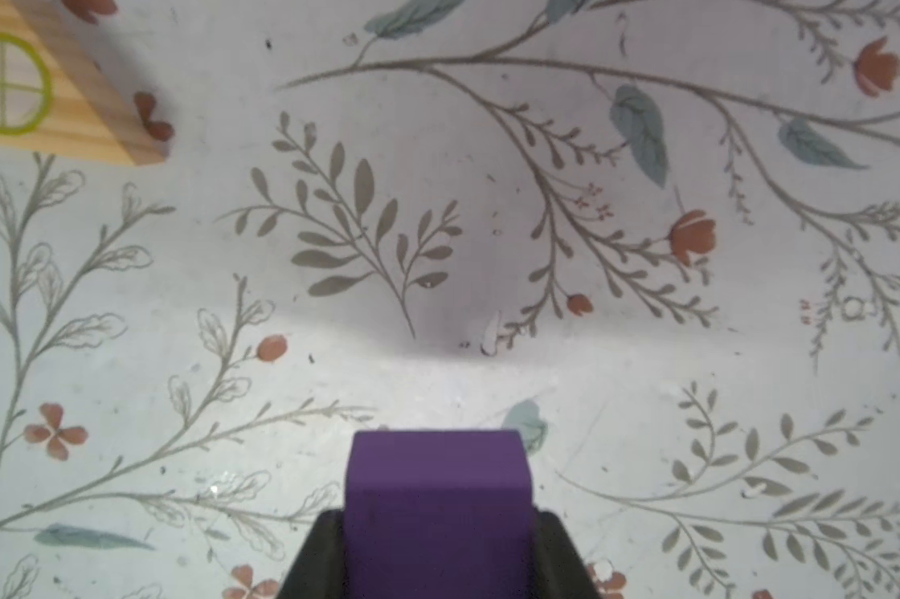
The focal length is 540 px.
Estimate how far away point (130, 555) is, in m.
0.141
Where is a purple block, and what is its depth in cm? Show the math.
Position in the image: (437, 495)
Endpoints: (344, 534), (531, 534)
Size in the image = 531 − 344 = 187 px
Actual size ≈ 3.0 cm
Distance from the camera = focal length × actual size / size in the image = 540 × 3.0 / 187 = 8.7 cm
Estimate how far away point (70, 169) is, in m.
0.121
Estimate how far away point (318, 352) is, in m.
0.131
